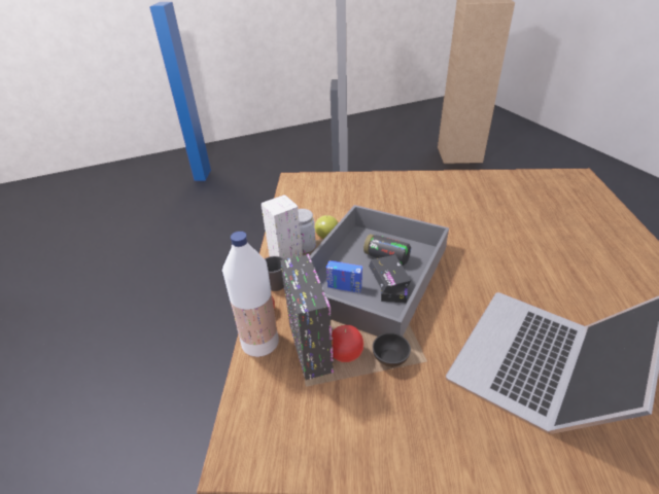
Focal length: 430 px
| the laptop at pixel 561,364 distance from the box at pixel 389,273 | 0.430 m |
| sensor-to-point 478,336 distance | 0.988 m |
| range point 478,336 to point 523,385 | 0.145 m |
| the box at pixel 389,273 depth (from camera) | 1.094 m |
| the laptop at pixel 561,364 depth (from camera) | 0.916 m |
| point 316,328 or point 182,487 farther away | Point 182,487 |
